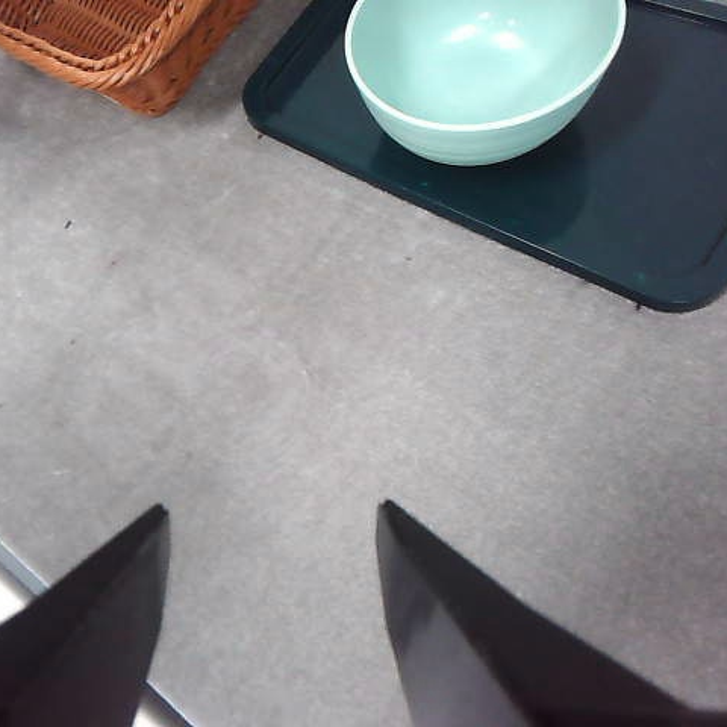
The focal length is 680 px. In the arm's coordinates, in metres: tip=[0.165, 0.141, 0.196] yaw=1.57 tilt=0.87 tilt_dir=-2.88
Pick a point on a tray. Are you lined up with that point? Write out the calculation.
Tray: pixel (621, 199)
Where the gripper would land if lowered vertically: (394, 624)
Gap right in the image ≈ 0.118 m
Gap up in the image ≈ 0.182 m
Image right, in the arm's axes = (cos(yaw), sin(yaw)) = (cos(1.57), sin(1.57)) = (0.001, 1.000)
Image up, in the arm's axes = (-sin(yaw), cos(yaw)) = (-1.000, 0.001)
Move = gap right × image right + gap up × image up = 0.118 × (0.001, 1.000) + 0.182 × (-1.000, 0.001) = (-0.182, 0.118) m
New position = tip + move = (0.165, 0.141) + (-0.182, 0.118) = (-0.017, 0.259) m
Distance to move = √((-0.182)² + 0.118²) = 0.217 m
Lined up (within 0.02 m)? 0.217 ≥ 0.02, so no
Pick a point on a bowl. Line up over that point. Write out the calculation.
Bowl: pixel (485, 68)
Where the gripper would land if lowered vertically: (394, 624)
Gap right in the image ≈ 0.068 m
Gap up in the image ≈ 0.272 m
Image right, in the arm's axes = (cos(yaw), sin(yaw)) = (cos(1.57), sin(1.57)) = (0.001, 1.000)
Image up, in the arm's axes = (-sin(yaw), cos(yaw)) = (-1.000, 0.001)
Move = gap right × image right + gap up × image up = 0.068 × (0.001, 1.000) + 0.272 × (-1.000, 0.001) = (-0.272, 0.068) m
New position = tip + move = (0.165, 0.141) + (-0.272, 0.068) = (-0.107, 0.209) m
Distance to move = √((-0.272)² + 0.068²) = 0.280 m
Lined up before moving (within 0.02 m)? 0.280 ≥ 0.02, so no
